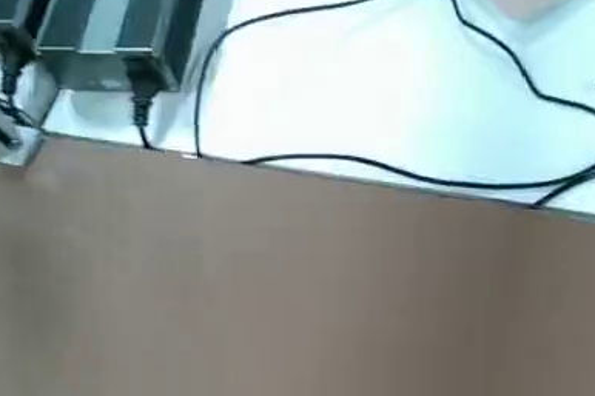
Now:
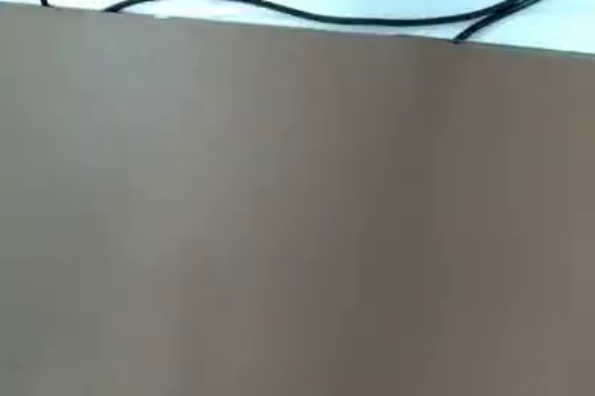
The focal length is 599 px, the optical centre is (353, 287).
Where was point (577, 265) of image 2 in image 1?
out of view
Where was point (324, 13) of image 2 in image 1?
[425, 174]
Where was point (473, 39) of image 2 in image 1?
[551, 205]
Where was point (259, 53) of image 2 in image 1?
[373, 209]
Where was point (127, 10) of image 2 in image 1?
[261, 164]
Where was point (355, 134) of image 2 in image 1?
[450, 287]
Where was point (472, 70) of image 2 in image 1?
[549, 234]
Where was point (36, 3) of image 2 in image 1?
[191, 153]
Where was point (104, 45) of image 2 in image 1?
[247, 194]
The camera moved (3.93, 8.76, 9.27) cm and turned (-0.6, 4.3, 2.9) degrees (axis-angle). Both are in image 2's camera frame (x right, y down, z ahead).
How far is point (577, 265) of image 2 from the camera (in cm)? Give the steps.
Same point in image 1: out of view, so can't triangulate
Estimated depth ≈ 33.8 cm
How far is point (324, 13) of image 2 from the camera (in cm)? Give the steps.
Same point in image 1: (425, 174)
Lens distortion: small
With the camera's turn undone = (425, 174) rotated by (0.6, -4.3, -2.9) degrees = (374, 166)
Parallax in y = 166 - 13 = 153 px
Pixels from centre = 166 - 287 = -121 px
Depth = (focal length · move down - pixels from centre · move ahead) / parallax = (599 · 8.76 - (-121) · 9.27) / 153 = (5247.24 - (-1121.67)) / 153 = 6368.91 / 153 = 41.6 cm
